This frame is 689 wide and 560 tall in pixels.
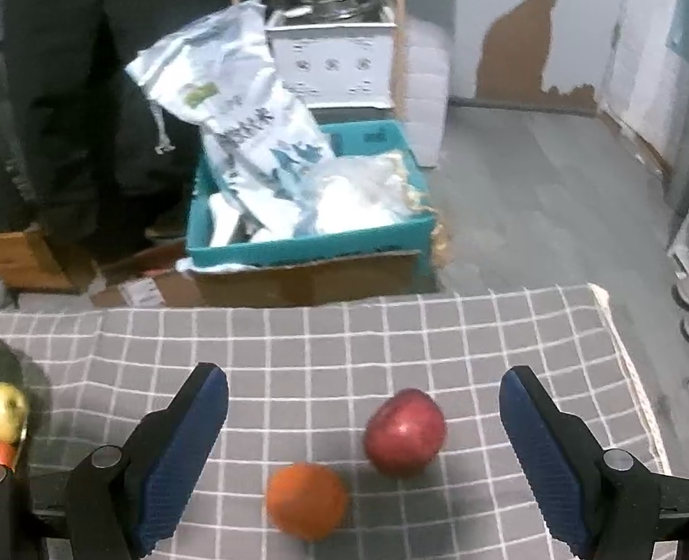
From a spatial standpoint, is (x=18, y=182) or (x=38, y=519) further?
(x=18, y=182)

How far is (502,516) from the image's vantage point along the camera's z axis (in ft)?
1.025

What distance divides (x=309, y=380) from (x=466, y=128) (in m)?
1.312

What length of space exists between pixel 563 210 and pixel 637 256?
262mm

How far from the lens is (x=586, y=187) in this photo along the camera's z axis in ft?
3.953

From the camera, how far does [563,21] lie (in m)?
1.258

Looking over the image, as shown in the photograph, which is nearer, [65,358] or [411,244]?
[65,358]

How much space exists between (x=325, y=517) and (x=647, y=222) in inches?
50.71

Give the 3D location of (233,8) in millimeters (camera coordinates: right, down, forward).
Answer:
(-163, -383, 510)

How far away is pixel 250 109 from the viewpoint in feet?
1.976

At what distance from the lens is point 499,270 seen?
992mm

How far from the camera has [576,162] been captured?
1.305m

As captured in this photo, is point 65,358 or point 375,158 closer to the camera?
point 65,358

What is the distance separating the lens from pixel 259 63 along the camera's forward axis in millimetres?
584

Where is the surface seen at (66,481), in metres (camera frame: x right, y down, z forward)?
(-0.057, 0.042, 0.067)

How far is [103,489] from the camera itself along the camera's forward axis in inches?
2.54

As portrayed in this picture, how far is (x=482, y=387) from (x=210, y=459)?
0.886 ft
